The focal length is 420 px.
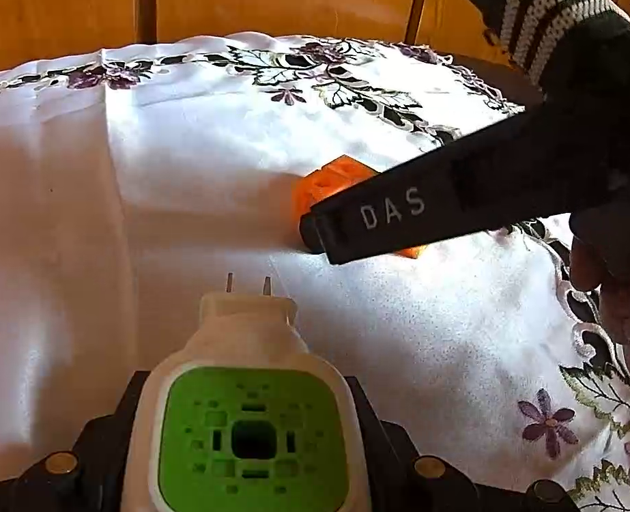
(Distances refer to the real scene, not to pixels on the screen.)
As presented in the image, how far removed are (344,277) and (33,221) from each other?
13.7cm

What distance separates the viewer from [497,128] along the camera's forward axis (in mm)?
72

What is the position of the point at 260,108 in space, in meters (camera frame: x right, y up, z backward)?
(-0.035, 0.100, -0.272)

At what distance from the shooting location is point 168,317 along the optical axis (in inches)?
5.34

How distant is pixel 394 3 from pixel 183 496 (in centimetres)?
62.9

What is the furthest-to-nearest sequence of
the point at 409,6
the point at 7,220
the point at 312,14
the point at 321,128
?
1. the point at 409,6
2. the point at 312,14
3. the point at 321,128
4. the point at 7,220

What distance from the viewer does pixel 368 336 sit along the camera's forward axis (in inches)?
5.88

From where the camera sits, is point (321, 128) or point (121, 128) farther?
point (321, 128)

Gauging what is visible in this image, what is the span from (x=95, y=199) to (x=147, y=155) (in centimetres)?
4.5

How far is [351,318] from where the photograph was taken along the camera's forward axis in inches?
6.06

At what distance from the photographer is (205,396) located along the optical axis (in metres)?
0.083

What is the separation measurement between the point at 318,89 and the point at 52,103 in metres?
0.201

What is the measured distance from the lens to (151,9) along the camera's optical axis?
14.89 inches

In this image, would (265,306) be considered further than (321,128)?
No

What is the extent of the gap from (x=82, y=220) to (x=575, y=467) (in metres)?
0.224

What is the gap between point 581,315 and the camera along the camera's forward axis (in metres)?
0.181

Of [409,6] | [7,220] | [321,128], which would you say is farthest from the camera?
[409,6]

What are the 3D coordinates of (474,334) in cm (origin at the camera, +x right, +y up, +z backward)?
(6.6, -3.0, -16.0)

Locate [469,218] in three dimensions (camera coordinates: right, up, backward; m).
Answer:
(0.032, 0.008, -0.082)

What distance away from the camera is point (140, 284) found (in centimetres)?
14.3

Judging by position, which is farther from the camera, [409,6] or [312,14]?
[409,6]

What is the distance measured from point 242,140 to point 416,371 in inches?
6.35

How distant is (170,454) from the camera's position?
71 millimetres
